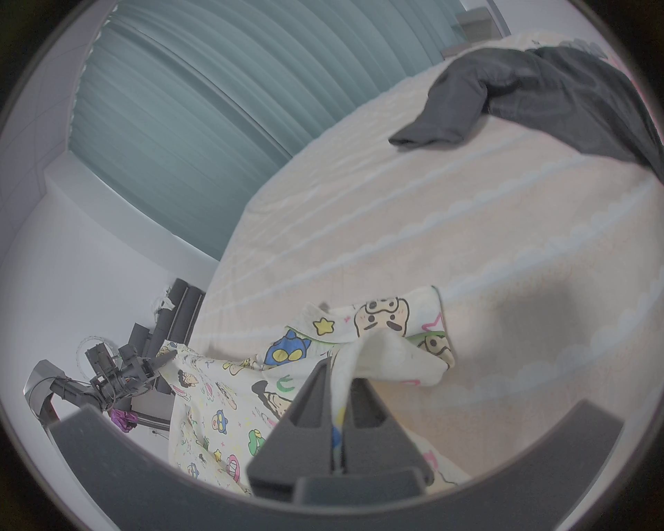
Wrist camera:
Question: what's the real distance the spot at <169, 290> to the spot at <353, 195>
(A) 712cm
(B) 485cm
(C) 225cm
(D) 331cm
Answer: (C)

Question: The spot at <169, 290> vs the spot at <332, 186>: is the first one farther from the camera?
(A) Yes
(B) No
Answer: (A)

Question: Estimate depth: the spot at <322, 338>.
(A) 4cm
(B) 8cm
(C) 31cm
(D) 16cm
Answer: (D)

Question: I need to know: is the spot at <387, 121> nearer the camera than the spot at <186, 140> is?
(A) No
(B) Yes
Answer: (B)

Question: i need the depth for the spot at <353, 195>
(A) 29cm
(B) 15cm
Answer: (A)

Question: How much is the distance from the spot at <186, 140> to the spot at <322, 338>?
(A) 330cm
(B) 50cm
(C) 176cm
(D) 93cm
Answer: (C)

